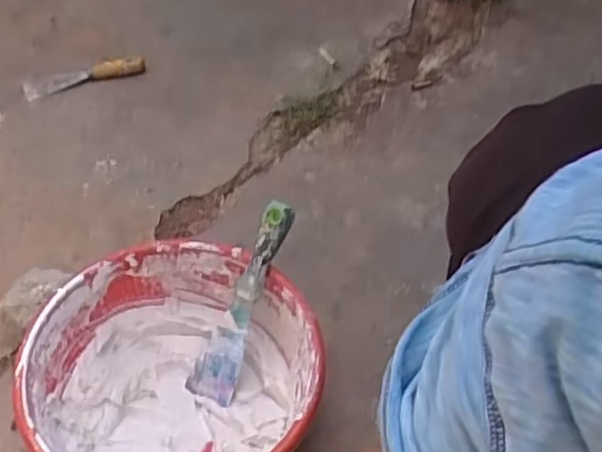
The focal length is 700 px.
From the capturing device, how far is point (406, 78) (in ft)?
3.498

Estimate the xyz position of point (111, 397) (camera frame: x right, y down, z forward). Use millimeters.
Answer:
(-180, 163, 664)

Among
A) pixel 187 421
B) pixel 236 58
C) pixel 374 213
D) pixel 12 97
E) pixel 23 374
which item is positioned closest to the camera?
pixel 23 374

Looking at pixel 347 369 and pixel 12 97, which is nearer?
pixel 347 369

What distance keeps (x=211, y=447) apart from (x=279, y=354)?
0.106 m

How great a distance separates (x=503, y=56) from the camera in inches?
42.82

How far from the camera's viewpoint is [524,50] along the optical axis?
1.097 m

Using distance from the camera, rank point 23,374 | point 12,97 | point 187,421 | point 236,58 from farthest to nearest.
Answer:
point 236,58 → point 12,97 → point 187,421 → point 23,374

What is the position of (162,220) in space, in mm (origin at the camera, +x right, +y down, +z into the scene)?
(-167, -7, 847)

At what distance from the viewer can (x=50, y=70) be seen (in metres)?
1.046

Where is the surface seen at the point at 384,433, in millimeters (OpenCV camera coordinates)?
(38, 94, 321)

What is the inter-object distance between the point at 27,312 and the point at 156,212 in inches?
9.00

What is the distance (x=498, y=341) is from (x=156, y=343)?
19.95 inches

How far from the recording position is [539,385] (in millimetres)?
242

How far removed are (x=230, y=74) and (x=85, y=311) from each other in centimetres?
46.2

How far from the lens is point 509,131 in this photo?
34.6 cm

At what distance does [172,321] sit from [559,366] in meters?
0.532

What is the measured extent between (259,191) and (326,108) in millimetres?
177

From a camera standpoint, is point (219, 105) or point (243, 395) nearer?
point (243, 395)

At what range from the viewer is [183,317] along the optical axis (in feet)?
2.374

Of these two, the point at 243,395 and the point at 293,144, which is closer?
the point at 243,395

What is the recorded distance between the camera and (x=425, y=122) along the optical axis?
97.9 centimetres

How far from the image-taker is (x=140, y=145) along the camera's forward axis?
89.9 centimetres
